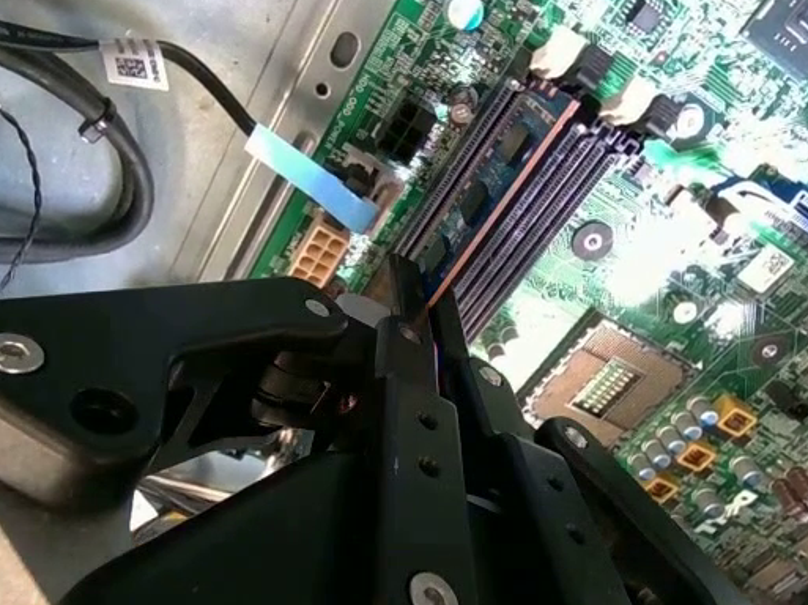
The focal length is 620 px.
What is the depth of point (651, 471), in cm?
21.7
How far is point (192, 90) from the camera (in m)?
0.171
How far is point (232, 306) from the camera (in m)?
0.098
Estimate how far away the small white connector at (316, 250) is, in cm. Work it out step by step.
Real size ≈ 1.2 cm
Edge pixels: (300, 241), (340, 264)
Size in pixels = √((340 - 300)² + (264 - 241)²) = 46 px
Depth = focal length · real size / size in pixels = 620 · 1.2 / 46 = 16.2 cm
